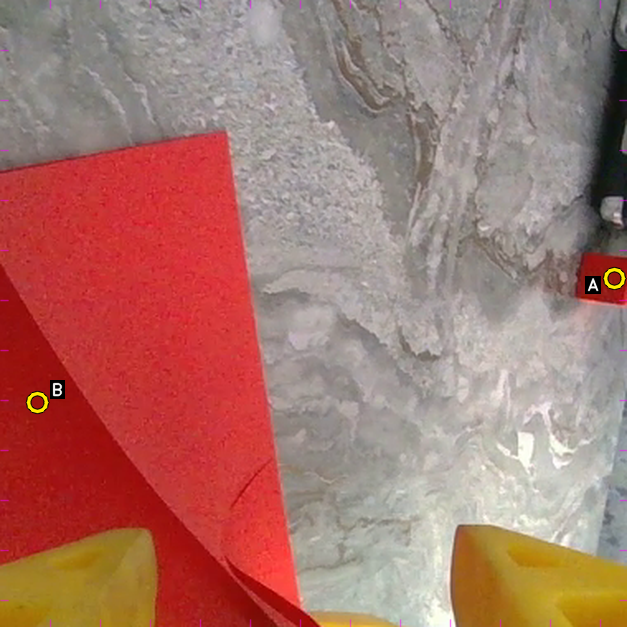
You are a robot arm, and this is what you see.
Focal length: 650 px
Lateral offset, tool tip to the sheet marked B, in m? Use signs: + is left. 0.058
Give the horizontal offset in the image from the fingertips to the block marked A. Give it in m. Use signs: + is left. -0.194
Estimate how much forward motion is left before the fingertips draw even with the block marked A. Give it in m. 0.302
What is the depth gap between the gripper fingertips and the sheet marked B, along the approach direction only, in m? 0.051
